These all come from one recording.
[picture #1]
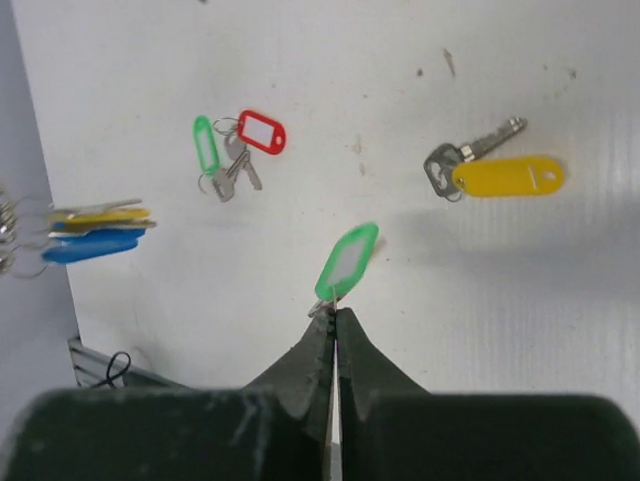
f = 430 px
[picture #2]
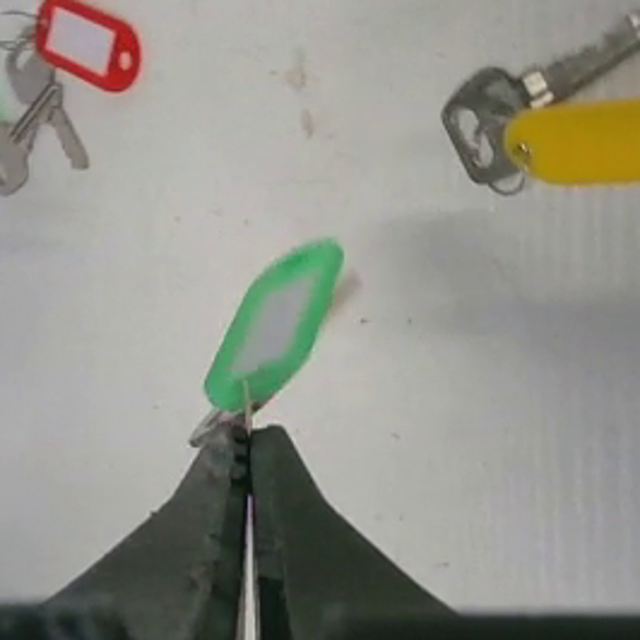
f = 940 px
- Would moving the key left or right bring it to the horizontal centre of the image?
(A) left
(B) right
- A
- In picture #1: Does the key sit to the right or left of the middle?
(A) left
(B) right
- B
